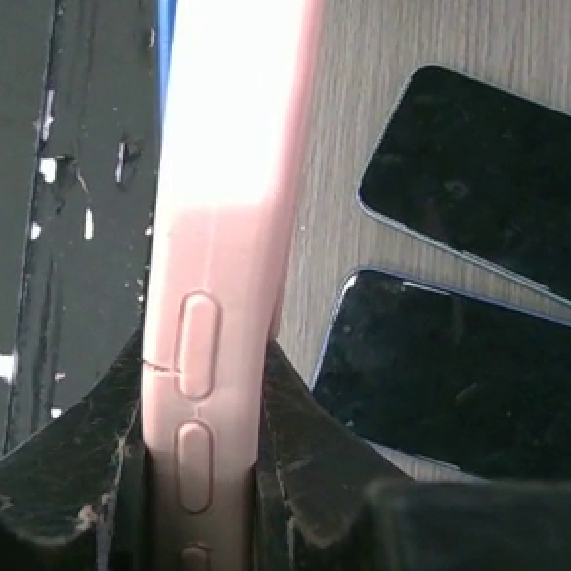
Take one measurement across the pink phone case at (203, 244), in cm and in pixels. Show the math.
True span ≈ 1.3 cm
Edges: (154, 239), (288, 255)
Span in the image = √((288 - 154)² + (255 - 239)²) = 135 px
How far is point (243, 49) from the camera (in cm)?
7.3
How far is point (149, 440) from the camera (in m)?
0.094
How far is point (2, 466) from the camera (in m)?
0.088
